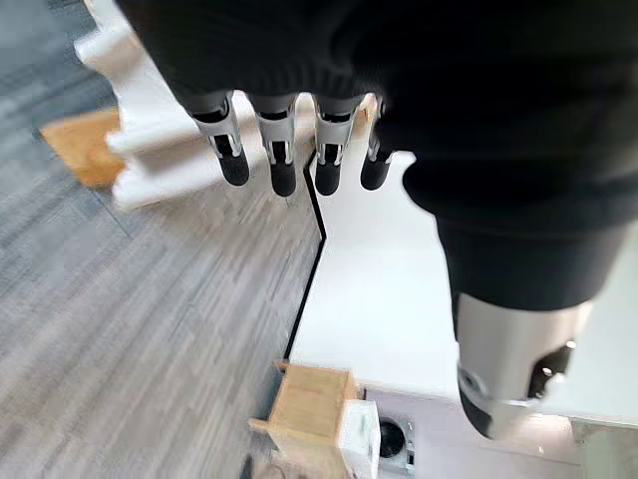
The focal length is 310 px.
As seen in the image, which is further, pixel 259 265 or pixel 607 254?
pixel 259 265

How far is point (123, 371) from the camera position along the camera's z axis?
761 mm

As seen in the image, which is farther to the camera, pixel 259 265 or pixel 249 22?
pixel 259 265

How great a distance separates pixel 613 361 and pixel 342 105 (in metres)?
1.814

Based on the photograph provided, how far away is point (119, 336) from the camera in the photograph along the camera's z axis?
750mm

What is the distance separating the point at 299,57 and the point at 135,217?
84.9 cm

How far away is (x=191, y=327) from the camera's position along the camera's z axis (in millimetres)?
974

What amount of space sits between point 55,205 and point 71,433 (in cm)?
47.4

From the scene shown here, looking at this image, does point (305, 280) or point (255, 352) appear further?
point (305, 280)

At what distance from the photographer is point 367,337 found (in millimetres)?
1603

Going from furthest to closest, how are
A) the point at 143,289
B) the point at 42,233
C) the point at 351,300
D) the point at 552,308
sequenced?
the point at 351,300 → the point at 143,289 → the point at 42,233 → the point at 552,308

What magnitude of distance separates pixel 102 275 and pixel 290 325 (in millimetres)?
1065

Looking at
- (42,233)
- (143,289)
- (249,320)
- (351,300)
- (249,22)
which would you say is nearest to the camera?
(249,22)

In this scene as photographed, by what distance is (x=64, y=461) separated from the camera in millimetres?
636

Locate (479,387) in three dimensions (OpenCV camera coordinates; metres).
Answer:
(0.066, 0.056, 0.134)

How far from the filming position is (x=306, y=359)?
1601 mm

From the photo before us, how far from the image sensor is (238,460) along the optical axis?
4.045ft

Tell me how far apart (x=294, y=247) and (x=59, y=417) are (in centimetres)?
119.4

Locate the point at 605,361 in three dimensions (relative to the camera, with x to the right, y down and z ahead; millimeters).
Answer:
(1218, 456, 1355)

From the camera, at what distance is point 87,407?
2.237 ft

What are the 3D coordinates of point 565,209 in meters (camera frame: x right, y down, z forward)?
(0.057, -0.011, 0.074)

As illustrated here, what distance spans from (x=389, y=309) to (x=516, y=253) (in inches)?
65.01

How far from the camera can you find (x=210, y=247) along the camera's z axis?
41.20 inches
